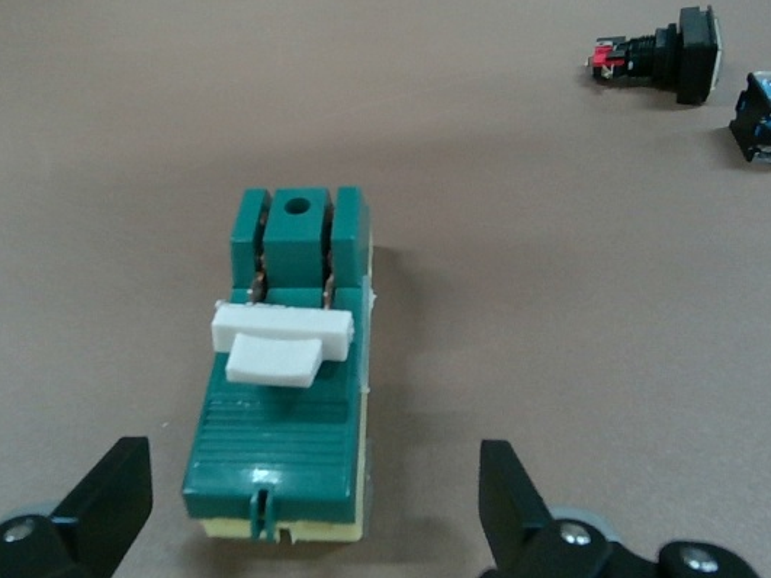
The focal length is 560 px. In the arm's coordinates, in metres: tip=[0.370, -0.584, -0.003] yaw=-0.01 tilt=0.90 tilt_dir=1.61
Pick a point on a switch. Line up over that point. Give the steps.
Switch: pixel (282, 443)
Spot straight below the gripper: (314, 471)
Gap right in the image ≈ -0.006 m
Gap up in the image ≈ -0.004 m
Image right, in the arm's axes = (cos(yaw), sin(yaw)) = (cos(-0.01), sin(-0.01)) = (1.000, -0.010)
Image up, in the arm's axes = (-sin(yaw), cos(yaw)) = (0.010, 1.000)
Move = gap right × image right + gap up × image up = -0.006 × (1.000, -0.010) + (-0.004) × (0.010, 1.000) = (-0.006, -0.004) m
Goal = tip + move = (0.370, -0.584) + (-0.006, -0.004) = (0.364, -0.588) m
Length of the move = √((-0.006)² + (-0.004)²) = 0.007 m
Lined up already (within 0.02 m)? 0.007 < 0.02, so yes
